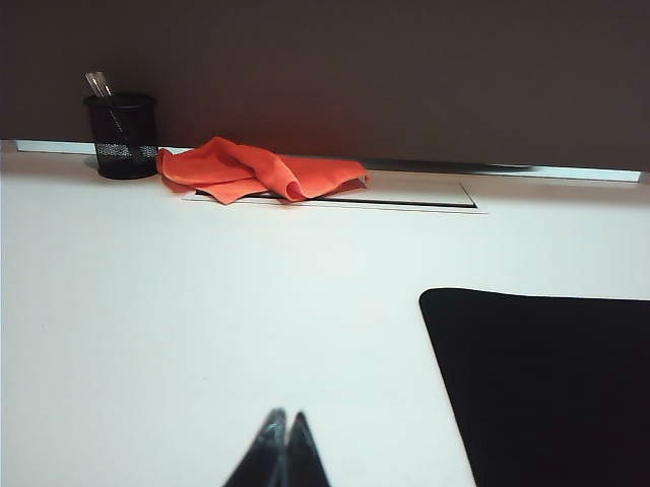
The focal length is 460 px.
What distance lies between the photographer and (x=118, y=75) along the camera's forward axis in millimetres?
653

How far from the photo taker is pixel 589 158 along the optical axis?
2.353 feet

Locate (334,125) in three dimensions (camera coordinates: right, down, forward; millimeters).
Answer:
(1, -179, 689)

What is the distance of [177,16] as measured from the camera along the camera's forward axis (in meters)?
0.614

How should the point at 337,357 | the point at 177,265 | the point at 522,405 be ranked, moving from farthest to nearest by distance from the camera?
1. the point at 177,265
2. the point at 337,357
3. the point at 522,405

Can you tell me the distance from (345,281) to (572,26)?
484mm

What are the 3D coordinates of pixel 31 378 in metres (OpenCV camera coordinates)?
(-0.204, 0.091, 0.312)

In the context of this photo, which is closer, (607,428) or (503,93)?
(607,428)

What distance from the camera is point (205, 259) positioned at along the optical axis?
463 mm

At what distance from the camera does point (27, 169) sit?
65.1 centimetres

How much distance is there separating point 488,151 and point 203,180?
427 millimetres

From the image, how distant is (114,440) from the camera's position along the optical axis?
0.900 ft

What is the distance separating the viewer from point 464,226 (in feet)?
1.861

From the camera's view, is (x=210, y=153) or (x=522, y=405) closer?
(x=522, y=405)

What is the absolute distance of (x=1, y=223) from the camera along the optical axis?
0.506m

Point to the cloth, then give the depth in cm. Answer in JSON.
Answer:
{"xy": [255, 170], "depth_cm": 64.1}

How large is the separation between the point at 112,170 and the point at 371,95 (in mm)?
377

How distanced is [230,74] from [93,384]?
477 millimetres
